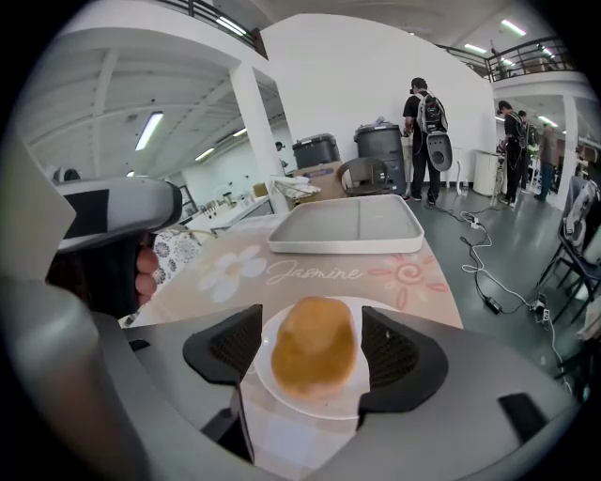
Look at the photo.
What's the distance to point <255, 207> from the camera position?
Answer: 1.51 m
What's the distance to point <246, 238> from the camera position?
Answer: 0.41 m
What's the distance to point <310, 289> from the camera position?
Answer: 0.20 m
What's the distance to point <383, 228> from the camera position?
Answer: 0.25 m
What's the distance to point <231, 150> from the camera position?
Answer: 4.19 m
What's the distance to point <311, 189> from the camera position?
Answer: 1.28 m
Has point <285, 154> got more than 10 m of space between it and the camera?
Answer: No
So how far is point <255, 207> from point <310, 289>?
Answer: 1.49 m
